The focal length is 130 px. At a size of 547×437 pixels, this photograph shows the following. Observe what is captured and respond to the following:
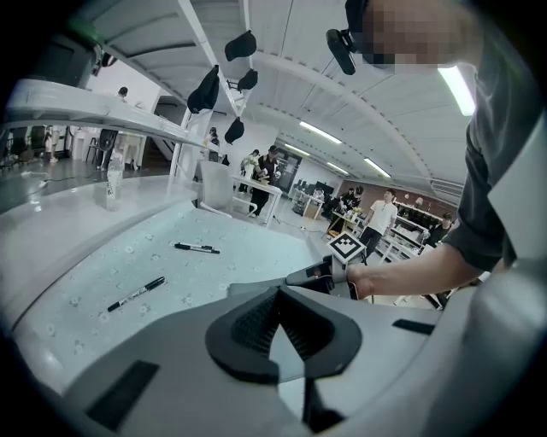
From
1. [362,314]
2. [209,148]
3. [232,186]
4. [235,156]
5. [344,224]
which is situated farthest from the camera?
[235,156]

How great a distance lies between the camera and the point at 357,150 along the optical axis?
3.447 m

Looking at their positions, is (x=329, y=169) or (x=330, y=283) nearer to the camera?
(x=330, y=283)

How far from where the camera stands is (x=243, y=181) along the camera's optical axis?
5.956ft

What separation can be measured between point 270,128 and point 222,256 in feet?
16.376

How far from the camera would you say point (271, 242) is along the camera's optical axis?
1.865 ft

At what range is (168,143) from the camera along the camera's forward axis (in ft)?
9.876

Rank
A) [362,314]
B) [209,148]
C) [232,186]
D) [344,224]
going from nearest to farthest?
[362,314]
[209,148]
[232,186]
[344,224]

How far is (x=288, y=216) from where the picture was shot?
3.724 m

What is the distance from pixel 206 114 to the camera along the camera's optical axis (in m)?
1.163

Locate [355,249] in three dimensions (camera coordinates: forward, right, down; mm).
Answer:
(245, 168, 63)

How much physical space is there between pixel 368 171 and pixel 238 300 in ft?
19.240

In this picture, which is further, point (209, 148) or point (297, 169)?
point (297, 169)

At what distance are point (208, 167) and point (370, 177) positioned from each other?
5.486 metres

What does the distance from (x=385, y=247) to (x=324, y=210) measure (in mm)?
2472

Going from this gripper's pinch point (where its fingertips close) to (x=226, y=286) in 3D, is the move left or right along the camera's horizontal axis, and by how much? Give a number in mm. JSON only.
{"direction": "left", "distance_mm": 129}

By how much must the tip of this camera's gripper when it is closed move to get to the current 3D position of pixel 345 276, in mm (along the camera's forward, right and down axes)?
(114, 129, 57)

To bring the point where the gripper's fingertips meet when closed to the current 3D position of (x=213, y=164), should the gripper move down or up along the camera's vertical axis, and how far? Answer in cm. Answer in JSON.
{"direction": "up", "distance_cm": 54.0}

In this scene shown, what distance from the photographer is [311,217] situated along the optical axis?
4604 mm

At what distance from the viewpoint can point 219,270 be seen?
0.325 metres

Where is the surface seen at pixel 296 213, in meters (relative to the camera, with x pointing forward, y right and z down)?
(4.360, 0.692, -0.214)

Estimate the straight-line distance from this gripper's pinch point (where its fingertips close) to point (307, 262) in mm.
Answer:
446

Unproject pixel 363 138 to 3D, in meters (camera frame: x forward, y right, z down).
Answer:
(2.640, 2.282, -2.126)

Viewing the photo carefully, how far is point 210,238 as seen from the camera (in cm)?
43.7

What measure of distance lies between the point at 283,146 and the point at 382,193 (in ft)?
13.092

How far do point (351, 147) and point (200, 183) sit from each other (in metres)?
4.329

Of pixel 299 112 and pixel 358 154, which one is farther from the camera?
pixel 358 154
